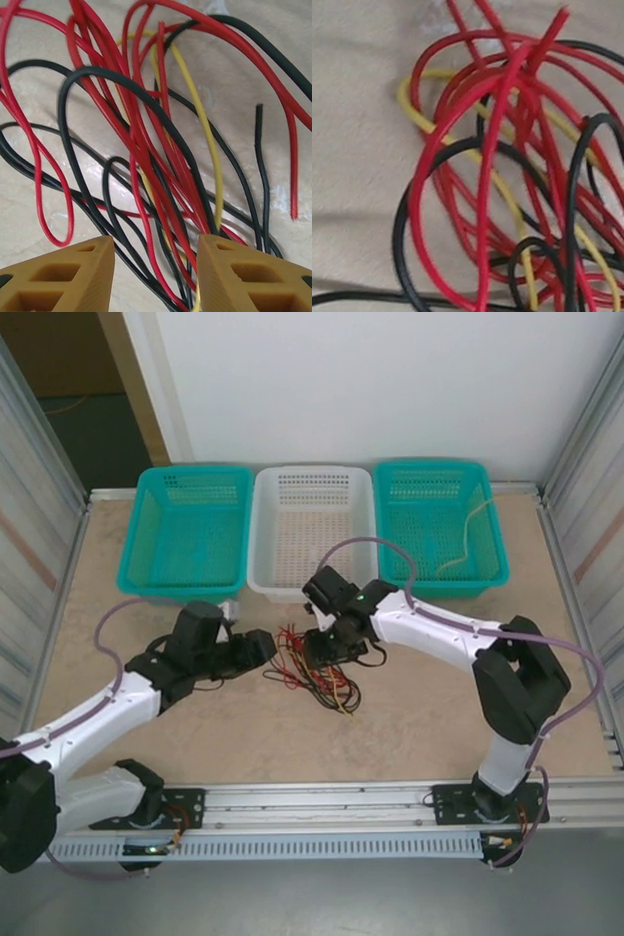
From the camera's viewpoint, is the spot at 391,171 closer in than the spot at 556,77?
[A] No
[B] Yes
B
When you look at this photo, can you tell me which of the two, the spot at 552,4 or the spot at 330,156, is positioned farther away from the camera that took it?
[A] the spot at 330,156
[B] the spot at 552,4
B
Compute the norm of the vector from the spot at 330,156 to the spot at 552,4.
[A] 212 millimeters
[B] 124 millimeters
[C] 363 millimeters
B
